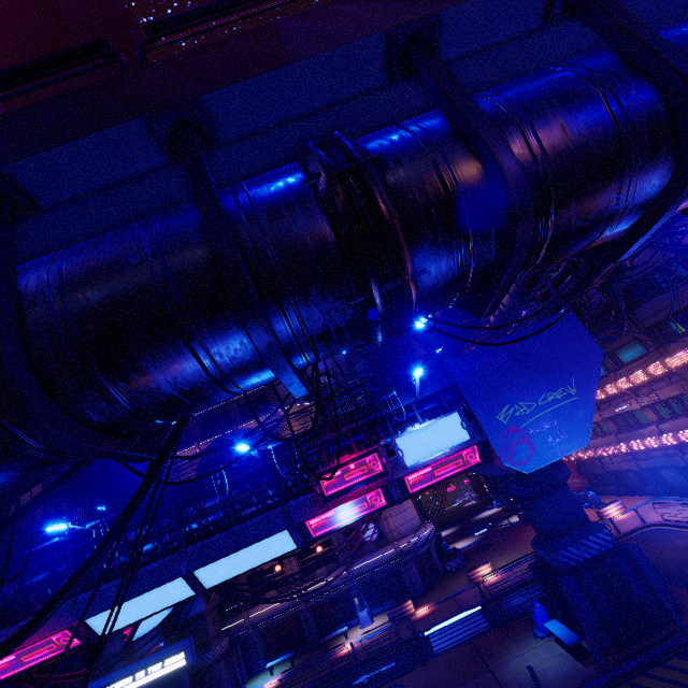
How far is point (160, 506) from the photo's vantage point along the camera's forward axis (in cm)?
1631

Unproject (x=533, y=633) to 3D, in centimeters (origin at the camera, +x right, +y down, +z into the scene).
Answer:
(985, 1504, 1786)

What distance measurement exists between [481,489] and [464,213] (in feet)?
240

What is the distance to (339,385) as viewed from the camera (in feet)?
164

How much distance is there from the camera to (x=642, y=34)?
2.58 meters

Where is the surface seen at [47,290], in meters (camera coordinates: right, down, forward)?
(-2.04, -0.37, 2.38)

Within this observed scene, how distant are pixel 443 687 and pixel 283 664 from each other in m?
19.1

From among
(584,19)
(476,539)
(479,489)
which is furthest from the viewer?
(479,489)

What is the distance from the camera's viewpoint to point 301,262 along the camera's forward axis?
2.44 metres

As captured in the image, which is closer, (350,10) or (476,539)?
(350,10)

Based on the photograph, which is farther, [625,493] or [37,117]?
[625,493]

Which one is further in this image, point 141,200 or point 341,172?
point 141,200

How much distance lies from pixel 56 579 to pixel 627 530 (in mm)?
35272

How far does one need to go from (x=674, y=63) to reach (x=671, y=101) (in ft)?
0.76

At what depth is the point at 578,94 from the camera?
2.63m

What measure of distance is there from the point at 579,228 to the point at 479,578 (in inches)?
1320

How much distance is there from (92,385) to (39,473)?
48.2 inches

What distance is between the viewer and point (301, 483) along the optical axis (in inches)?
643

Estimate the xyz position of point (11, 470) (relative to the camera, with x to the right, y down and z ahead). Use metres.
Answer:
(-2.56, 0.97, 2.64)

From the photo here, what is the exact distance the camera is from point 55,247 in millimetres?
3197

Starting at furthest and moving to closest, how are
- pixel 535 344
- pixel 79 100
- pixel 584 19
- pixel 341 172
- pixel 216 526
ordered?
pixel 535 344 → pixel 216 526 → pixel 584 19 → pixel 79 100 → pixel 341 172

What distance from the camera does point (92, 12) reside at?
40.4 m

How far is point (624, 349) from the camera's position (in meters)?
27.4
